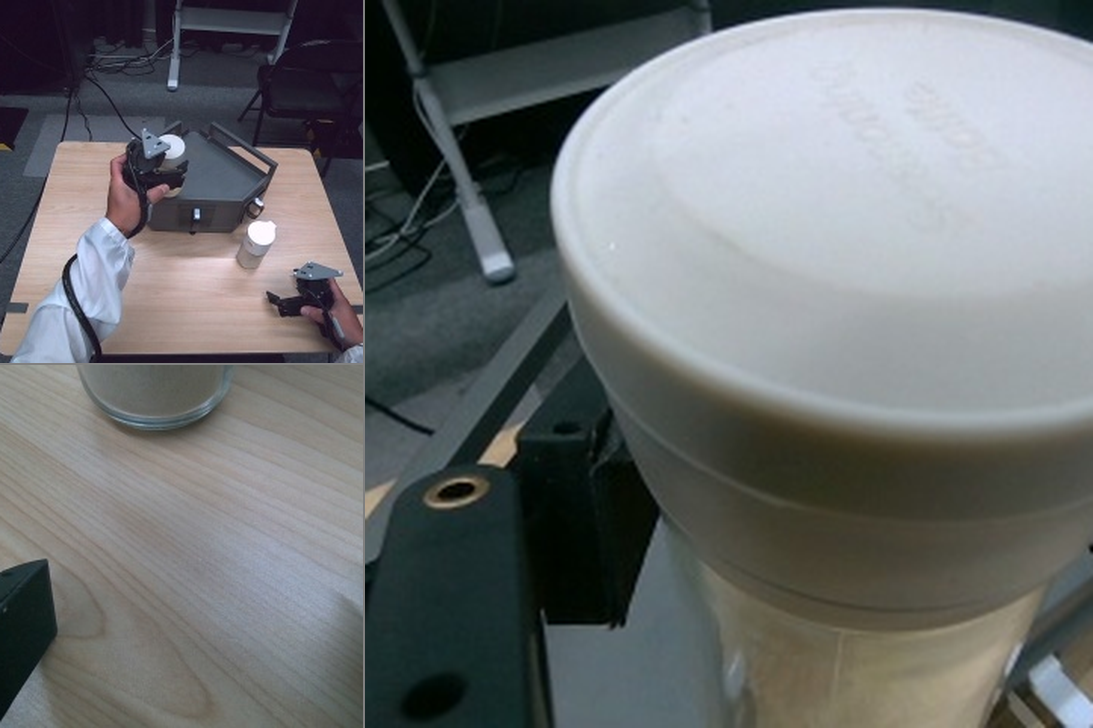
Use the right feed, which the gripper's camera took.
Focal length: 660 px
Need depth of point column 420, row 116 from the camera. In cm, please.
179.0 cm

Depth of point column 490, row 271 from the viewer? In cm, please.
162.8 cm

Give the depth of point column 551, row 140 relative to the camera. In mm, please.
2087 mm

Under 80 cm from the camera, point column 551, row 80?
No

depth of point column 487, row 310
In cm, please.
158.3 cm

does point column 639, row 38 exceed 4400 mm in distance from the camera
No

